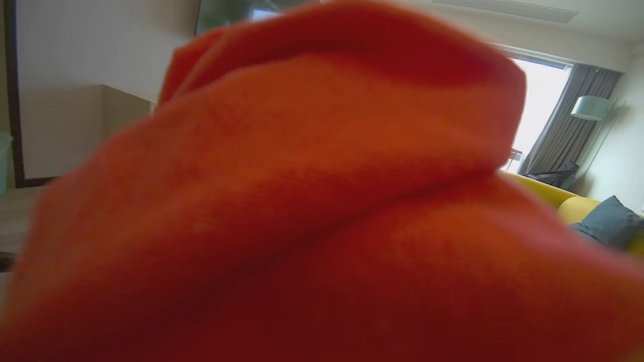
Measured in 3D, the distance from the spot at pixel (572,111) to the spot at pixel (589,16) is 0.93 m.
From where the picture was taken, the spot at pixel (595,44) is about 2.42 m away.
Seen from the camera, the spot at pixel (528,15) lies at a depth of 2.59 m.
Between the spot at pixel (72,21) and the spot at pixel (572,111), the lens is nearest to the spot at pixel (72,21).
